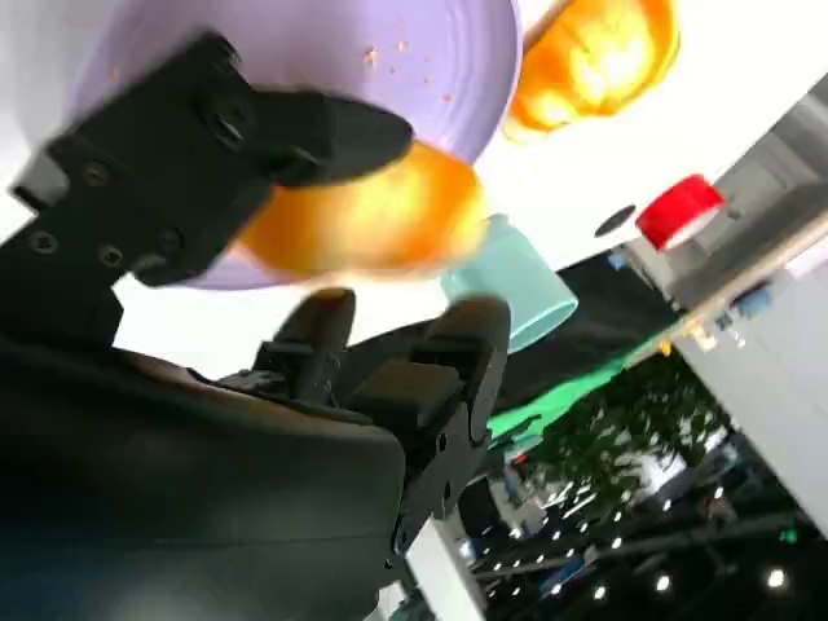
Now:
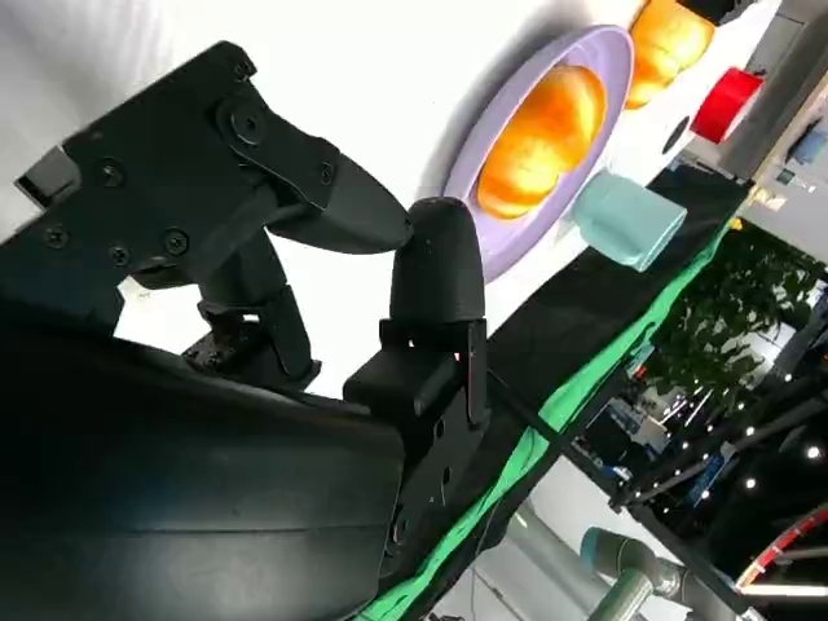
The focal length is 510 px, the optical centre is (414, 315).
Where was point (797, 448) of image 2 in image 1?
[651, 574]
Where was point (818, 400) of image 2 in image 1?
[685, 535]
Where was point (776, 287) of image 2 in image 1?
[684, 421]
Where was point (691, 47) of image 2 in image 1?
[628, 68]
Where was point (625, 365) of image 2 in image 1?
[505, 446]
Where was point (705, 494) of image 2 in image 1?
[556, 590]
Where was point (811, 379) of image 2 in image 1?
[686, 515]
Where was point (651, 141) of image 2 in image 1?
[581, 212]
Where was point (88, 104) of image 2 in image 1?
out of view
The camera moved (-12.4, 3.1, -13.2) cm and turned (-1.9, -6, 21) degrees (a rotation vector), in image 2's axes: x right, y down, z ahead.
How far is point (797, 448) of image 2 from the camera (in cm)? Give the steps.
Match in image 1: (651, 574)
Lens distortion: small
Without the rotation = (651, 574) rotated by (1.9, 6, -21) degrees = (795, 453)
Parallax in y = 453 - 448 = 5 px, too small to triangulate
Depth ≈ 461.5 cm
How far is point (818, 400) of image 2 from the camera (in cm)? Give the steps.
Match in image 1: (685, 535)
Lens distortion: small
Without the rotation = (685, 535) rotated by (1.9, 6, -21) degrees = (817, 403)
Parallax in y = 403 - 400 = 3 px, too small to triangulate
Depth ≈ 443.3 cm
